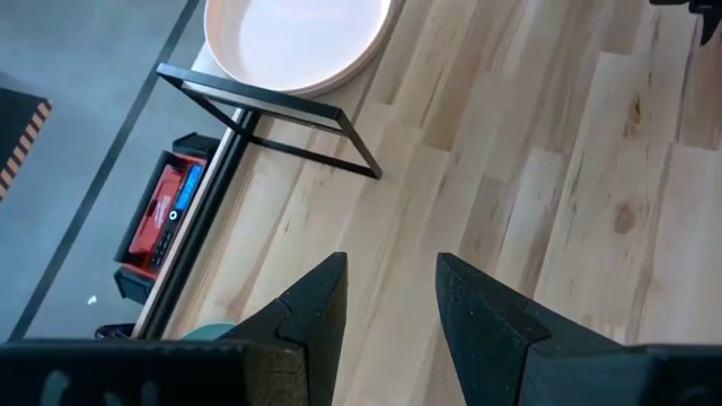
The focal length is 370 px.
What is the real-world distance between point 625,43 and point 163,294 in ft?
2.173

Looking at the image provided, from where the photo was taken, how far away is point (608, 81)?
0.431m

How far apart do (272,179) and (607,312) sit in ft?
1.378

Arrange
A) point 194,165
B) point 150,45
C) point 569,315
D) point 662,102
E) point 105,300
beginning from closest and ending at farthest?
point 569,315 < point 662,102 < point 194,165 < point 105,300 < point 150,45

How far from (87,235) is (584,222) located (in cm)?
196.8

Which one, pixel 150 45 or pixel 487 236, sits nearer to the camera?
pixel 487 236

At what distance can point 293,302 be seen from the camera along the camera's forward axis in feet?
0.240

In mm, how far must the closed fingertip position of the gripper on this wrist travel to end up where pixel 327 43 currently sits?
306

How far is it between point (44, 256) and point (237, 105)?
191.0cm

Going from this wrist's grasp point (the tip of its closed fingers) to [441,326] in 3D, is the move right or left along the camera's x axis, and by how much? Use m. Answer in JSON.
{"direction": "right", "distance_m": 0.076}

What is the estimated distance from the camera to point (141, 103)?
180.7 cm

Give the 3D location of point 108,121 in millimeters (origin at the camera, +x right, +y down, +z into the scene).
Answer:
(-1284, -428, 1825)

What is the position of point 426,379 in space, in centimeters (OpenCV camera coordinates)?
(6.8, 18.6, 38.9)

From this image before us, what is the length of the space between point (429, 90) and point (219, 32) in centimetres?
26.1

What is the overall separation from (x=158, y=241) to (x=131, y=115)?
3.531 feet

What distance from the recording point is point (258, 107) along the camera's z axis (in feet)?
1.125

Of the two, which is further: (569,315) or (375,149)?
(375,149)

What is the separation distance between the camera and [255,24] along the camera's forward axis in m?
0.385

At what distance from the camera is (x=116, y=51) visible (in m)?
1.958

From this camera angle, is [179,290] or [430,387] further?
[179,290]

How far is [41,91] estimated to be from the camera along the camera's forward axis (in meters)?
2.009

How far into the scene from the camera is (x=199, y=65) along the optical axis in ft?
1.272

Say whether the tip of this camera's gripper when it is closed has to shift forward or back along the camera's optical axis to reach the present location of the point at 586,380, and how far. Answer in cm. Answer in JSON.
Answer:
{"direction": "back", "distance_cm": 6.3}

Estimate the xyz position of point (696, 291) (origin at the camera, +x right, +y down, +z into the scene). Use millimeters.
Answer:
(328, 84, 355)

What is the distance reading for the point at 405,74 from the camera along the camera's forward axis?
19.56 inches

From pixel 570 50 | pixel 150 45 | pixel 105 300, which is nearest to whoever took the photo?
pixel 570 50

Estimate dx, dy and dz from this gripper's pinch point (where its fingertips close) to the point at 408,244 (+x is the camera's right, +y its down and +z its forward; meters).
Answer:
(0.044, 0.026, 0.323)
